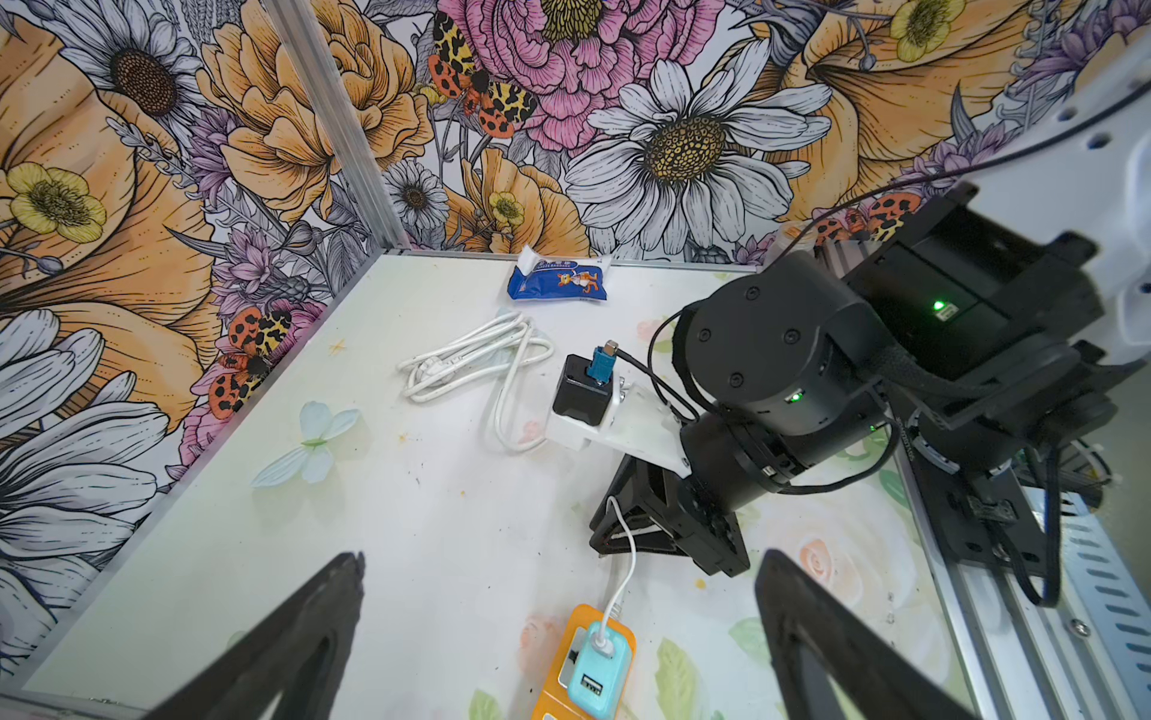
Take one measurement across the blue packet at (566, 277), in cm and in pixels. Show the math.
Real size: about 13.1 cm
Opposite edges: (512, 272), (603, 281)
Apparent size = sqrt((603 - 512)^2 + (281 - 272)^2) = 91 px
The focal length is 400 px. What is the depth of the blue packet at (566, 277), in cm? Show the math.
Depth = focal length * real size / apparent size = 400 * 13.1 / 91 = 57.6 cm
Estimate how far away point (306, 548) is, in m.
0.383
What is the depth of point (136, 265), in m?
0.418
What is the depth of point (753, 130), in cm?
51.9
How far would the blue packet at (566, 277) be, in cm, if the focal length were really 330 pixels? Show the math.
Depth = focal length * real size / apparent size = 330 * 13.1 / 91 = 47.5 cm
